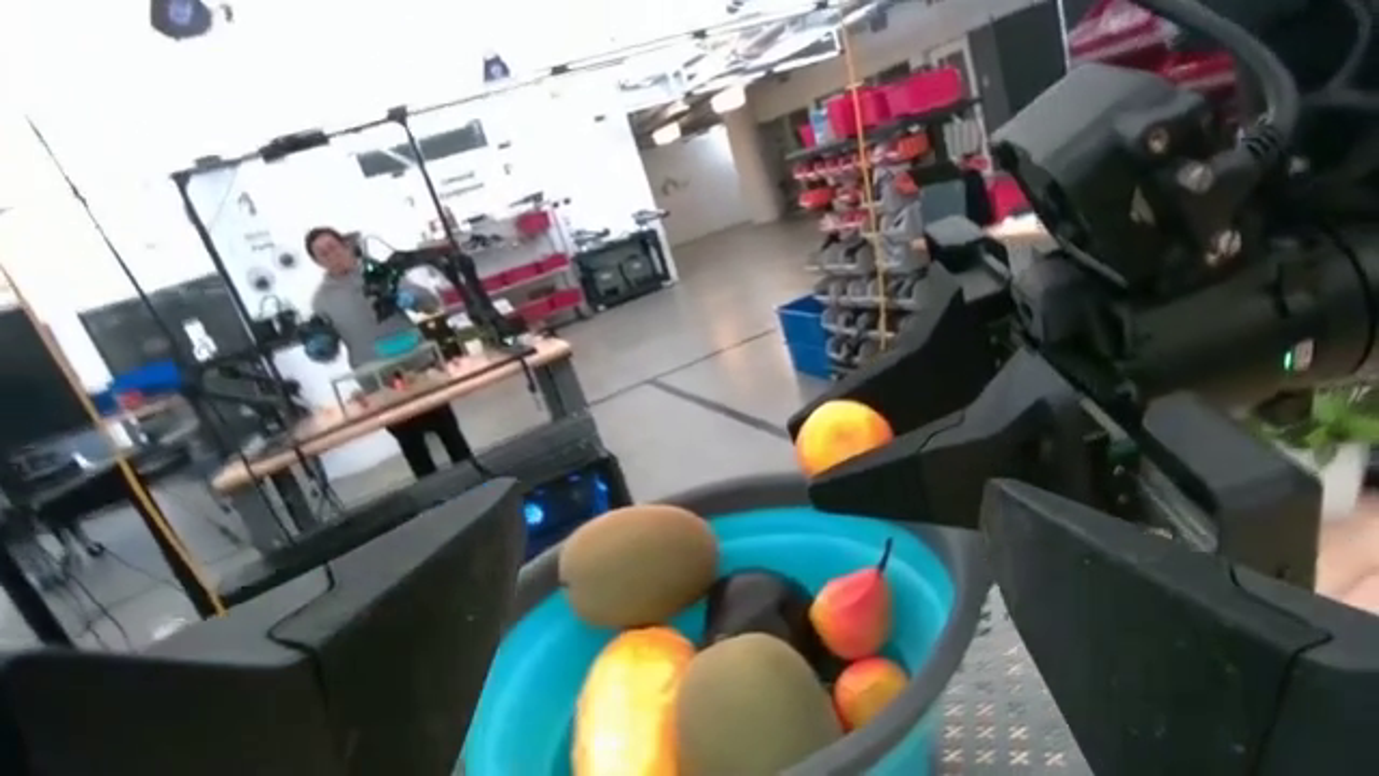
**the orange fruit @ (845, 430), width**
About 2.0 cm.

**What depth does the camera see the bowl @ (791, 539) at?**
About 32.5 cm.

**What distance separates the bowl @ (791, 539) from the orange fruit @ (845, 430)?**
About 11.9 cm.

**The orange fruit @ (845, 430) — real length?**
About 2.9 cm.

